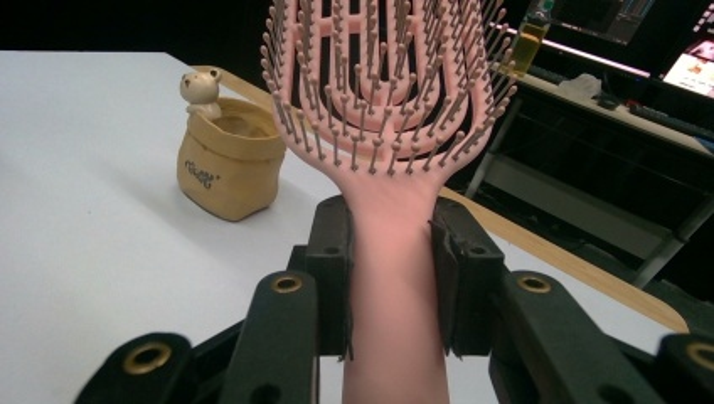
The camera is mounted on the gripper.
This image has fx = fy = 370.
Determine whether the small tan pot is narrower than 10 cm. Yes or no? yes
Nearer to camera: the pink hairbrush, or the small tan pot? the pink hairbrush
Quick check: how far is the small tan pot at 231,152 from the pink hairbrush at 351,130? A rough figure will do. about 19 cm
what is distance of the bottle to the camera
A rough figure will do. about 108 cm
